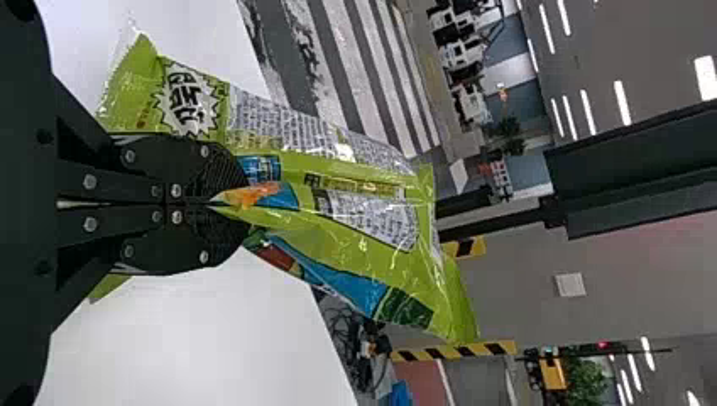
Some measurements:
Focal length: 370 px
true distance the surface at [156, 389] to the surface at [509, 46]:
15.3 m
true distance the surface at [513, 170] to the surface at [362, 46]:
11.8 m
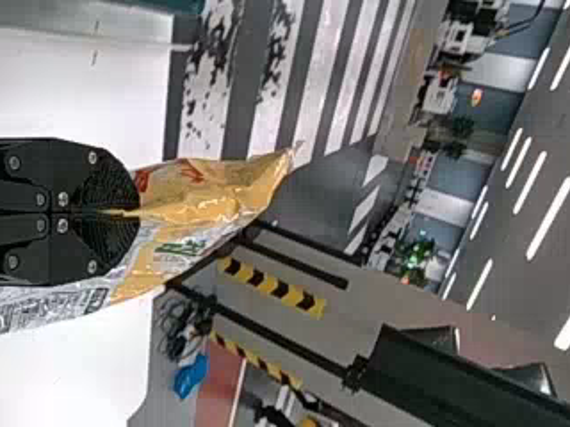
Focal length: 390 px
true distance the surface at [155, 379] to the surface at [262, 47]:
2.2 m
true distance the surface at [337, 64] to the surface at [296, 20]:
1.1 m
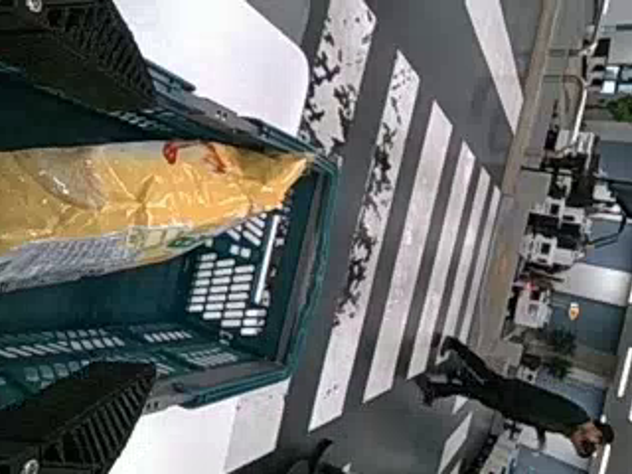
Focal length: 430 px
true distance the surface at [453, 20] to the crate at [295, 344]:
3.3 m
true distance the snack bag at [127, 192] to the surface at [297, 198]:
0.2 m
